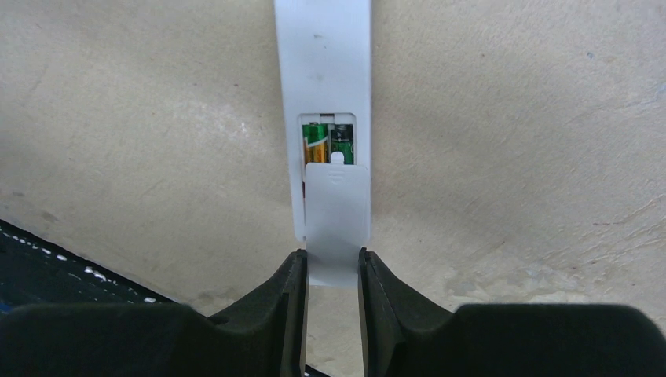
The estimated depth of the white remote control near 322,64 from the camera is 5.1 inches.
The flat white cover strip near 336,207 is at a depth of 5.4 inches.
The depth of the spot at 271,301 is 3.4 inches.
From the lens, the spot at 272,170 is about 6.7 inches away.
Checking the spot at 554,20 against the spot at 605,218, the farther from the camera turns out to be the spot at 605,218.
